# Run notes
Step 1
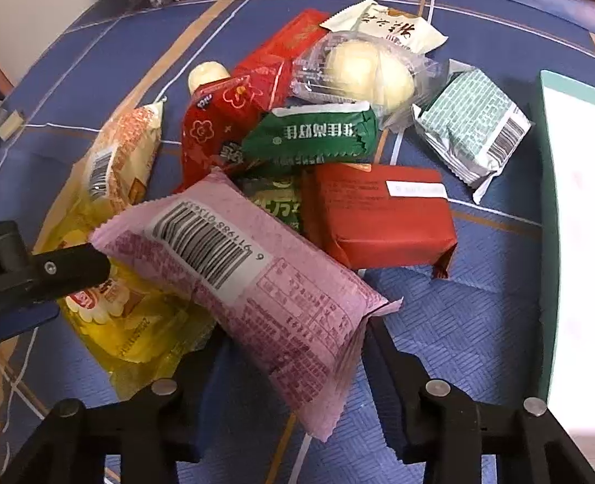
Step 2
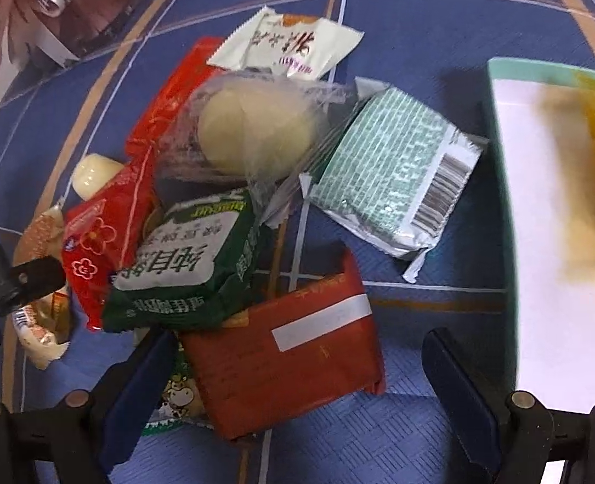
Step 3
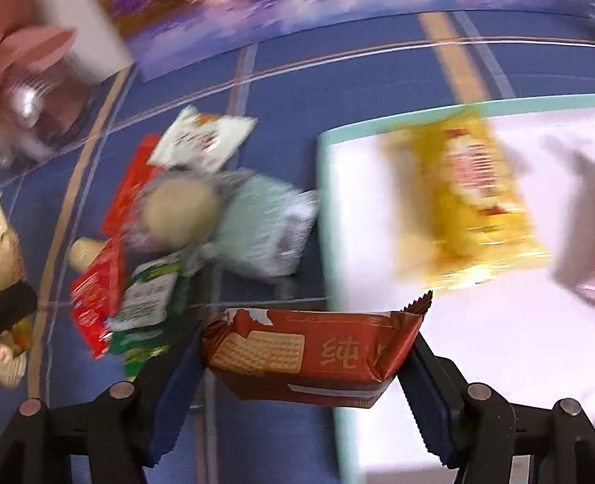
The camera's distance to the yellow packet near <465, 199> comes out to 0.155 m.
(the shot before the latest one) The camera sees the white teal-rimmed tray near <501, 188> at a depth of 0.115 m.
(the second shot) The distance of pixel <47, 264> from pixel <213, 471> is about 0.128 m.
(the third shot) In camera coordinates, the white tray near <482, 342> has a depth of 0.163 m.
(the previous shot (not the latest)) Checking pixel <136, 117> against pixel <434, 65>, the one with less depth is pixel <434, 65>.
